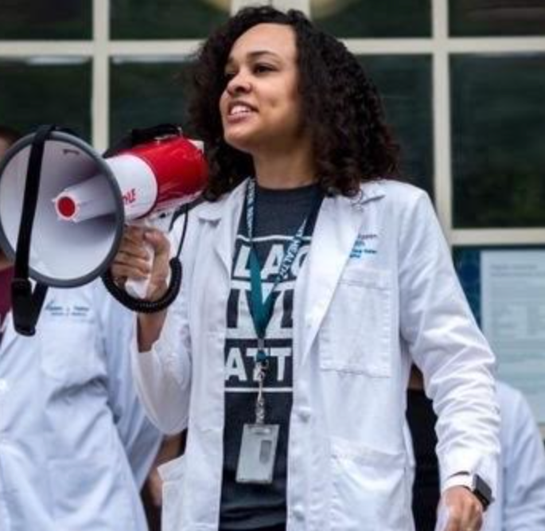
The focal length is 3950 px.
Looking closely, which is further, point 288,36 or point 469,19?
point 469,19

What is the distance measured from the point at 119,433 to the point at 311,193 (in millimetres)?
2937

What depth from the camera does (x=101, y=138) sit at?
45.1 feet

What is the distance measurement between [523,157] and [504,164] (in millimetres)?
69

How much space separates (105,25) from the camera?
1384 centimetres

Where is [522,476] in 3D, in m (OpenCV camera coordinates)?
(0.74, 0.62, 11.66)

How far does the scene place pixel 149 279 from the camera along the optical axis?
8.52 meters

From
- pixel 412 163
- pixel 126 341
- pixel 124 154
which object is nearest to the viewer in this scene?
pixel 124 154

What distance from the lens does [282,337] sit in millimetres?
8461

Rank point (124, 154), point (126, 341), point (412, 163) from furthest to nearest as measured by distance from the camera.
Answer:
point (412, 163), point (126, 341), point (124, 154)

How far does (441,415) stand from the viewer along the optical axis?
8492 mm

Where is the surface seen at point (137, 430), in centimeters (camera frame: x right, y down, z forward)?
(-40, 49, 1170)

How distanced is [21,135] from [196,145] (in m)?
4.06

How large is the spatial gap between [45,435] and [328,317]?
2.82 metres

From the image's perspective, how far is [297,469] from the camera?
8297 mm

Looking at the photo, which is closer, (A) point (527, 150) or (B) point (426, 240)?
(B) point (426, 240)

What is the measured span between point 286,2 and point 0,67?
1033 millimetres

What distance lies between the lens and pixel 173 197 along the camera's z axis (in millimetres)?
8539

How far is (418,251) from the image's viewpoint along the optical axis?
8.62 meters

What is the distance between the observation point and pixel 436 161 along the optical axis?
1382 centimetres

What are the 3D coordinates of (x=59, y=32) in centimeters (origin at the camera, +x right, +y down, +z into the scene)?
(-75, -82, 1385)

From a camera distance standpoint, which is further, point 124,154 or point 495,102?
point 495,102

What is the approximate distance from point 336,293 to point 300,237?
0.77 feet
